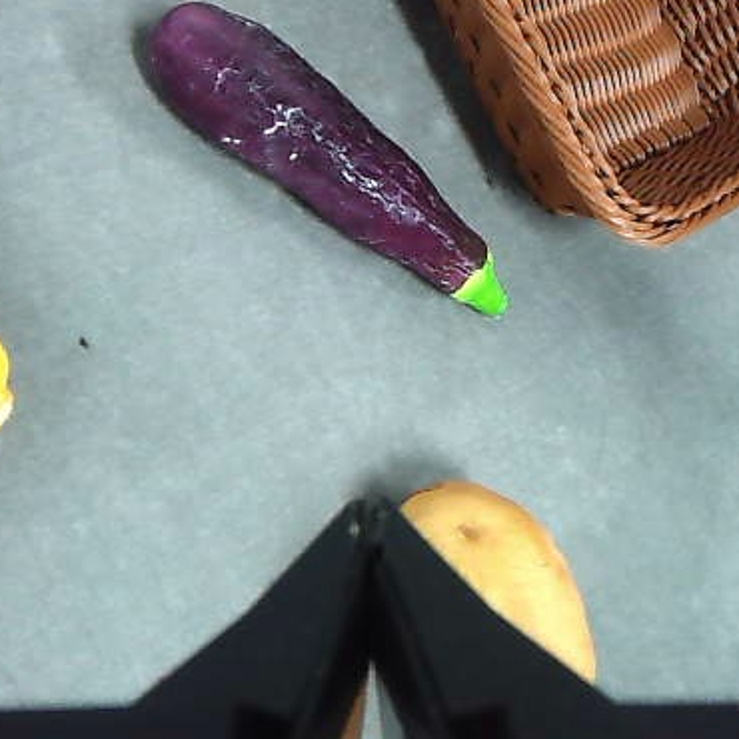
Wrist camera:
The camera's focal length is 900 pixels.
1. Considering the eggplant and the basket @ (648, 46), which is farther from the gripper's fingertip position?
the basket
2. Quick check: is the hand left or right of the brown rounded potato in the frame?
left
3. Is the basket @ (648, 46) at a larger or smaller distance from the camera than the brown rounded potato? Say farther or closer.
farther
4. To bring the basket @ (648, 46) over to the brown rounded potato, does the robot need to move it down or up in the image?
down
